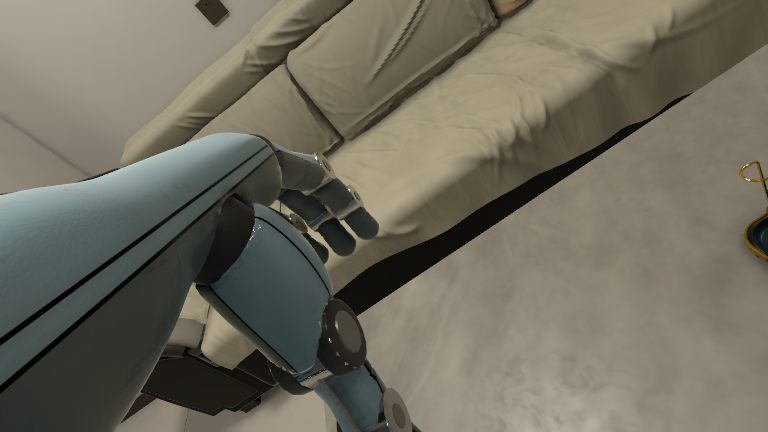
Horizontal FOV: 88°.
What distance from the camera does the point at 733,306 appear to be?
19.48 inches

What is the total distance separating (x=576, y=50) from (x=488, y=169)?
0.403m

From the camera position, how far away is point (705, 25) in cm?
98.2

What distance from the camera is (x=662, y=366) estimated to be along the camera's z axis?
499mm

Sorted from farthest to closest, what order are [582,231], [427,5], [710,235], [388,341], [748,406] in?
[427,5]
[388,341]
[582,231]
[710,235]
[748,406]

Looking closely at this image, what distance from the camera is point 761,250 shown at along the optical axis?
515 mm

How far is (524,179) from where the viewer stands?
1.132 metres

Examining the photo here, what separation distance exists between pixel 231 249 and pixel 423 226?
1.067m

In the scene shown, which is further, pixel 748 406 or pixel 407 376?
pixel 407 376

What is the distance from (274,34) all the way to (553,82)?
1.022 metres

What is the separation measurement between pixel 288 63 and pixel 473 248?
106.1cm

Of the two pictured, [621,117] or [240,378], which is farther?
[240,378]

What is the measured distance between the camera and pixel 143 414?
201.0 centimetres

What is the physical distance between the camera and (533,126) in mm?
1048

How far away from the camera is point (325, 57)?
1426 mm

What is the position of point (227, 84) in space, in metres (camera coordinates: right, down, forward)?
(-0.613, -0.515, 1.559)

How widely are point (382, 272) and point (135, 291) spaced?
1.233m

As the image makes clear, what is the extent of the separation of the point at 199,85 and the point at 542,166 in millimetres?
1340

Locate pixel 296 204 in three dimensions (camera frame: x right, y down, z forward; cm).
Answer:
(-5.0, -0.7, 22.8)

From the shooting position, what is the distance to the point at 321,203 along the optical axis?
238 mm

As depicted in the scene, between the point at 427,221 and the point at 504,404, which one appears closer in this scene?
the point at 504,404

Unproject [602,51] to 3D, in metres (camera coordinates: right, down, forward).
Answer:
(0.557, -0.419, 1.014)

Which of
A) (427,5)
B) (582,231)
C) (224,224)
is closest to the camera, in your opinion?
(224,224)
